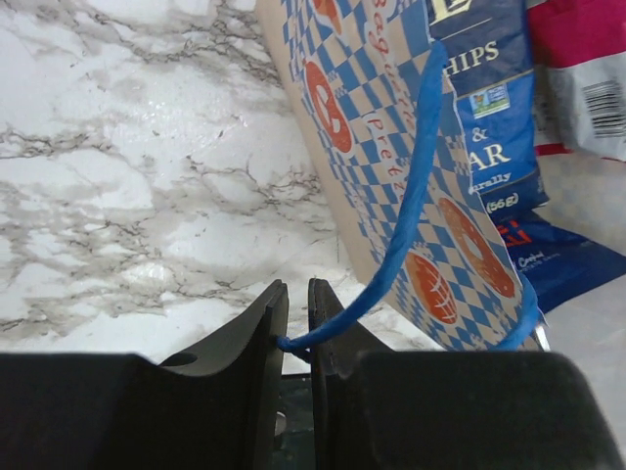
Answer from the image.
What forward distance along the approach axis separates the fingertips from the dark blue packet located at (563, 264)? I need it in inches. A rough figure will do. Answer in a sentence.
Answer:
The approach depth from the fingertips to the dark blue packet located at (563, 264) is about 3 inches.
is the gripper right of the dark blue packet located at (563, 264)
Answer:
no
